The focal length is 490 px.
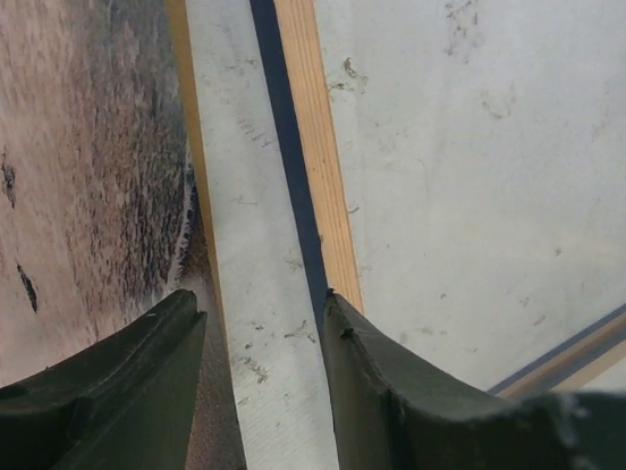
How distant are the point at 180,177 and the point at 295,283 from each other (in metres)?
0.073

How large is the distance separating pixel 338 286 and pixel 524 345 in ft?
0.532

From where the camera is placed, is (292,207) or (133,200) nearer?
(133,200)

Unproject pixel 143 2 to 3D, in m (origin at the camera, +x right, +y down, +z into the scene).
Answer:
(-0.054, -0.074, 0.154)

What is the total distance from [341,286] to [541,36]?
0.165 metres

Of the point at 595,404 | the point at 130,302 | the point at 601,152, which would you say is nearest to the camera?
the point at 595,404

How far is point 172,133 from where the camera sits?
16.7 cm

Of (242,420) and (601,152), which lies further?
(601,152)

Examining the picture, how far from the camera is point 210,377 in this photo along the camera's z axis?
199mm

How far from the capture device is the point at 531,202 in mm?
288

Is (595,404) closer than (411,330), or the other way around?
(595,404)

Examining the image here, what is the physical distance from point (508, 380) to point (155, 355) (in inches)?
11.06

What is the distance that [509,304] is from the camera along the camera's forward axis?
30.1 centimetres

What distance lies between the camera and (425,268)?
0.257 m

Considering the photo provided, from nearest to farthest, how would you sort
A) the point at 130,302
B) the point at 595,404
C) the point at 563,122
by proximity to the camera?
the point at 595,404 < the point at 130,302 < the point at 563,122

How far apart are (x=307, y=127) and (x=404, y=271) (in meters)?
0.093

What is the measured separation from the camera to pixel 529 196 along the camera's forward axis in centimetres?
28.5

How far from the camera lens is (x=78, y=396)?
0.067 meters

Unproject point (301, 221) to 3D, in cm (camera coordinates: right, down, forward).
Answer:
(-0.5, -0.6, 21.2)

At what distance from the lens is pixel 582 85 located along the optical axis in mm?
285

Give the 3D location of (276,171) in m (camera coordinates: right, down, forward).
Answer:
(-0.015, -0.026, 0.200)

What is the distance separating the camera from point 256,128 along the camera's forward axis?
19.2cm

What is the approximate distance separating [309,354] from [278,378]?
0.060 ft
